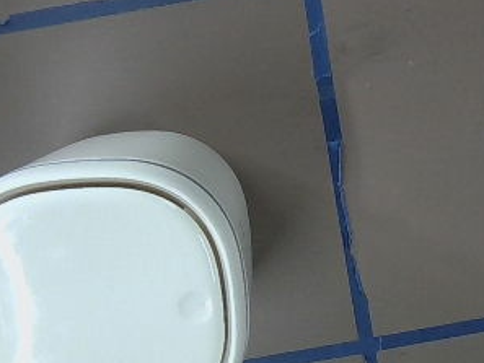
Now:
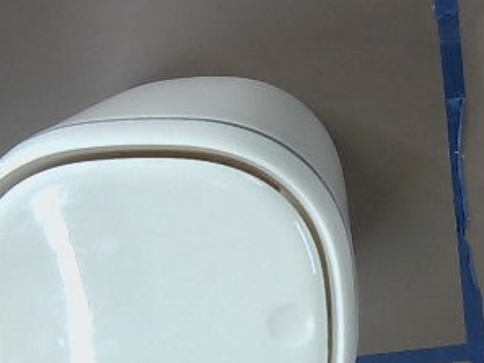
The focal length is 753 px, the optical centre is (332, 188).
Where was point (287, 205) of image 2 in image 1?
[189, 219]
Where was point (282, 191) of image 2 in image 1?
[186, 209]
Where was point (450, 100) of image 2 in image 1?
[331, 143]
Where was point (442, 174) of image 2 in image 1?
[328, 202]
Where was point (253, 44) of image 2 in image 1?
[172, 105]
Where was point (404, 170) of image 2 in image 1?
[298, 199]
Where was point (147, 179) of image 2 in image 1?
[85, 204]
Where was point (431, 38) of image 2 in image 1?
[312, 95]
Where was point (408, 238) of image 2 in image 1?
[305, 255]
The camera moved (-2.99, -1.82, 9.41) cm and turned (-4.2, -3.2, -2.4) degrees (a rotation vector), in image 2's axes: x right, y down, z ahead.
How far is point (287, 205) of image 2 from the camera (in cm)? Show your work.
Match in image 1: (189, 219)
Lens distortion: small
Corrected for the turn = (189, 219) rotated by (4.2, 3.2, 2.4) degrees = (232, 159)
Parallax in x = 232 − 287 = -55 px
Pixels from centre = 232 − 332 = -100 px
Depth = (focal length × move right − pixels from centre × move ahead) ÷ parallax = (753 × (-2.99) − (-100) × 9.41) ÷ (-55) = (-2251.47 − (-941)) ÷ (-55) = -1310.47 ÷ (-55) = 23.8 cm
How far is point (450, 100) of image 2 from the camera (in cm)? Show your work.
Match in image 1: (331, 143)
Lens distortion: small
Corrected for the turn = (331, 143) rotated by (4.2, 3.2, 2.4) degrees = (376, 88)
Parallax in x = 376 − 450 = -74 px
Pixels from centre = 376 − 332 = 44 px
Depth = (focal length × move right − pixels from centre × move ahead) ÷ parallax = (753 × (-2.99) − 44 × 9.41) ÷ (-74) = (-2251.47 − 414.04) ÷ (-74) = -2665.51 ÷ (-74) = 36.0 cm
